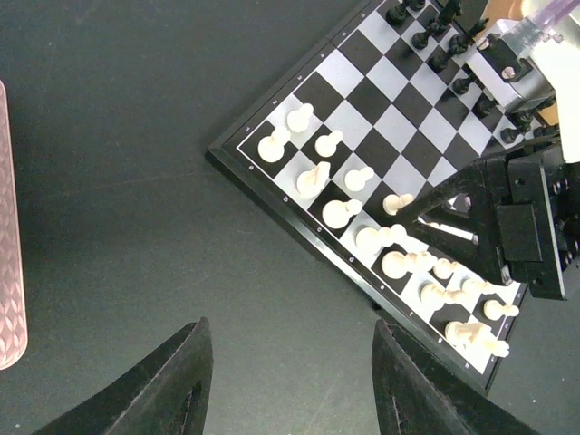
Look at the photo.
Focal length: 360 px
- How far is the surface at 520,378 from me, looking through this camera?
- 30.8 centimetres
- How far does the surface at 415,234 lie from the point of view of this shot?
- 23.5 centimetres
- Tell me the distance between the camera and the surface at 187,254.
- 23.0 centimetres
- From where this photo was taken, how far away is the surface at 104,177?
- 22.1 centimetres
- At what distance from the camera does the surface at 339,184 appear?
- 26.2 centimetres
